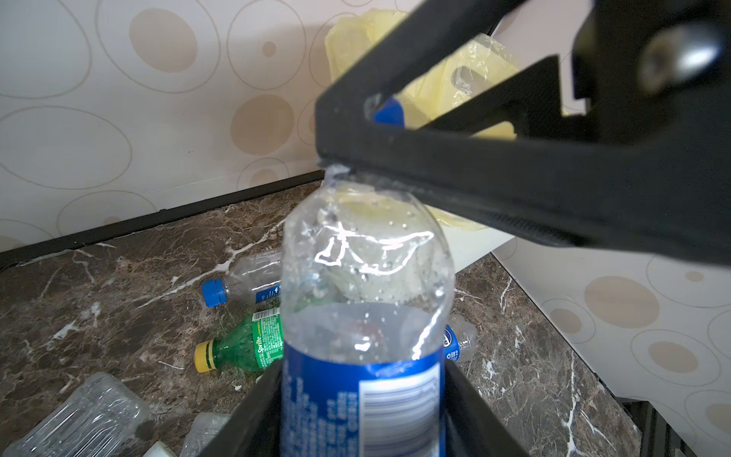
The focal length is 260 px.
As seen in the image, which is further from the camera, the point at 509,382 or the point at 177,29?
the point at 509,382

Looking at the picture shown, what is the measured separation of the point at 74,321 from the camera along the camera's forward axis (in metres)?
0.283

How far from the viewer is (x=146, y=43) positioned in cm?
25.5

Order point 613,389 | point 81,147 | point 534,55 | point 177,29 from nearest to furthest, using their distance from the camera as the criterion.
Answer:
1. point 177,29
2. point 81,147
3. point 534,55
4. point 613,389

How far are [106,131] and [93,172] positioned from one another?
0.194 ft

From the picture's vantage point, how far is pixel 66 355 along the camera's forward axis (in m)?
0.266

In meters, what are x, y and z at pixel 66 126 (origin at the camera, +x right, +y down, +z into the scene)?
(-0.310, -0.100, 0.267)

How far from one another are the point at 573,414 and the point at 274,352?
0.517 meters

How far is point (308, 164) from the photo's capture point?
53.8 cm

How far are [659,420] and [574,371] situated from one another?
0.647 ft

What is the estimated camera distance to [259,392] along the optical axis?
75 mm

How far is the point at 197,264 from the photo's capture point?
35.8cm

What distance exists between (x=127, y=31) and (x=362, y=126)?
32.5cm

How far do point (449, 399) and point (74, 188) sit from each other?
455 mm

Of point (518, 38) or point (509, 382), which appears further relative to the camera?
point (518, 38)

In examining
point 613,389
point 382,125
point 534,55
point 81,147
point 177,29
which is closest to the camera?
point 382,125

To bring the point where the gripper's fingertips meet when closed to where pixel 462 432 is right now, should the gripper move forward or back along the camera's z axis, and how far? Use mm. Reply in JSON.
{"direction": "back", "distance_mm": 24}

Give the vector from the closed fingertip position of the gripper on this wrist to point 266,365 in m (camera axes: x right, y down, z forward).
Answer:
(-0.108, 0.094, 0.195)

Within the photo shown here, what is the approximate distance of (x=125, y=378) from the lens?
273 millimetres

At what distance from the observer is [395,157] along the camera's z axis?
56mm

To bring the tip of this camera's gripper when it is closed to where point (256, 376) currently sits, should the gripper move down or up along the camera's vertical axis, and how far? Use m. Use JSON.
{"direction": "down", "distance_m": 0.118}

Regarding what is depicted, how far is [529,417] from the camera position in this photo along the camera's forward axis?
408mm

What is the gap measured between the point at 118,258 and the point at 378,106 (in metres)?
0.419

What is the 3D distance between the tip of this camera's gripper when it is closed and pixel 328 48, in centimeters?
20.9

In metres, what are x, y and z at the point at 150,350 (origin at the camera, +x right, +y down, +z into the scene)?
(-0.242, 0.130, 0.292)

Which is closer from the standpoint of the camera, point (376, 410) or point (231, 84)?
point (376, 410)

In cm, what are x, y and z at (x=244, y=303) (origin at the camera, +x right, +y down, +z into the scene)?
(-15.5, 9.2, 33.5)
